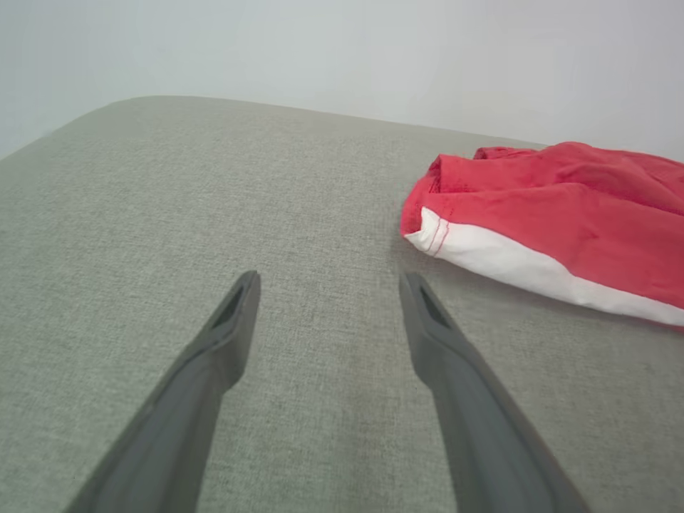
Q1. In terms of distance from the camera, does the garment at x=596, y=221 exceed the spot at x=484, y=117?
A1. No.

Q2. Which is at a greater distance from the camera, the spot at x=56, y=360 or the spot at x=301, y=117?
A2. The spot at x=301, y=117.

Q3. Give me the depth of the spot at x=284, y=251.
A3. Looks like 21.8 centimeters.

